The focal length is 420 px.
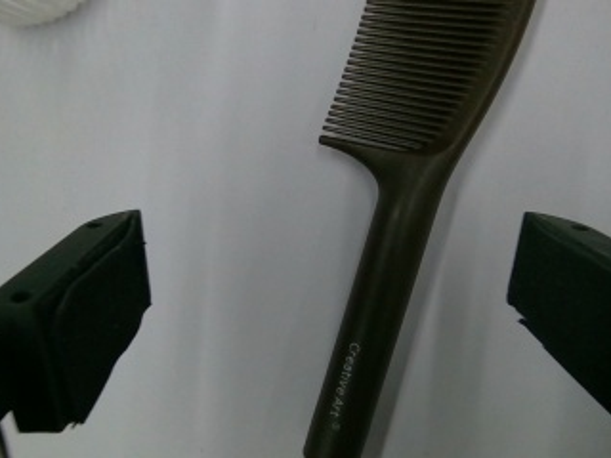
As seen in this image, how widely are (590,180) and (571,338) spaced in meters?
0.07

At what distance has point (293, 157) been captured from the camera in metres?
0.16

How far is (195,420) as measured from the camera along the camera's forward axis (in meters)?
0.17

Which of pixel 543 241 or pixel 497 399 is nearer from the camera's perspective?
pixel 543 241

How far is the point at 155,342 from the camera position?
17.9 centimetres

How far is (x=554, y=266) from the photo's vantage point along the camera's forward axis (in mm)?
84

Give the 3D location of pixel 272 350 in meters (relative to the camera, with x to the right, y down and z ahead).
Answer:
(-0.013, 0.047, 0.162)

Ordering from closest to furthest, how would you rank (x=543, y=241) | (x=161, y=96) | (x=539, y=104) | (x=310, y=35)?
(x=543, y=241) < (x=539, y=104) < (x=310, y=35) < (x=161, y=96)

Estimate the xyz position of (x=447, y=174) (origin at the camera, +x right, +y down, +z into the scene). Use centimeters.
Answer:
(4.5, -1.7, 13.2)

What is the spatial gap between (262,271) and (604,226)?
0.375 ft

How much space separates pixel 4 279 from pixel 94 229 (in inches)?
6.53

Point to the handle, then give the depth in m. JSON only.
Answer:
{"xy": [379, 315], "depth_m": 0.133}

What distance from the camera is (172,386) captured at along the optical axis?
0.582ft

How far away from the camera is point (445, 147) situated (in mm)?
129

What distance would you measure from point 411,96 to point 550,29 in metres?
0.05

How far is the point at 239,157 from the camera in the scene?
0.536 ft

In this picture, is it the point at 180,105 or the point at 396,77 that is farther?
the point at 180,105

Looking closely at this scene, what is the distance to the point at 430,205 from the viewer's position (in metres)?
0.13
